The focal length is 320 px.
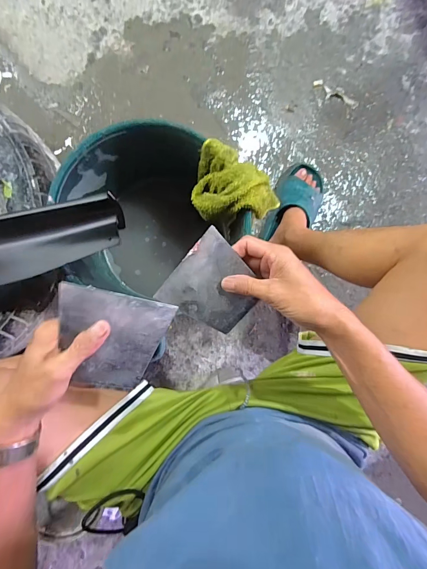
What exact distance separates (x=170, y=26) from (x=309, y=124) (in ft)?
1.418

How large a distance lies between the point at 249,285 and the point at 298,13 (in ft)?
2.835

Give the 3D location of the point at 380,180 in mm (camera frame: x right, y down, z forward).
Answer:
(431, -269, 822)

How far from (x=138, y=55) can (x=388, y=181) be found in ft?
2.337

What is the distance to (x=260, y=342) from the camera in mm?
813

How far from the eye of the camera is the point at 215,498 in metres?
0.309

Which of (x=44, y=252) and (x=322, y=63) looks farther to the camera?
(x=322, y=63)

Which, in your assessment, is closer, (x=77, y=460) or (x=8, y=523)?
(x=8, y=523)

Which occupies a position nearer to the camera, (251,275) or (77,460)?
(251,275)

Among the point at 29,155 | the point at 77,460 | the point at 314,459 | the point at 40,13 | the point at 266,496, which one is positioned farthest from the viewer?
the point at 40,13

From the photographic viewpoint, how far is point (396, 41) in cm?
82.1

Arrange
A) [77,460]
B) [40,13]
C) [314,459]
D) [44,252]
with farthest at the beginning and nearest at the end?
[40,13], [44,252], [77,460], [314,459]

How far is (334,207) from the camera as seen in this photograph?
0.816m

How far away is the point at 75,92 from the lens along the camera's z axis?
2.603ft

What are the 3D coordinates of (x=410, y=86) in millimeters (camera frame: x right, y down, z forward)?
(509, -513, 821)

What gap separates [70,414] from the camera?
0.431 meters

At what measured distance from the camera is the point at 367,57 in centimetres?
81.5

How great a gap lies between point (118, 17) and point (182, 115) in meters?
0.294

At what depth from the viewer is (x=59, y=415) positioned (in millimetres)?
423

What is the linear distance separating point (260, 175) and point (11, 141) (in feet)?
1.474

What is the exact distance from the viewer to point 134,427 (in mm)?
453

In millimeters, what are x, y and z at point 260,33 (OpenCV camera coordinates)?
(119, -643, 811)

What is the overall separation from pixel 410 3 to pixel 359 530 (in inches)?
45.79
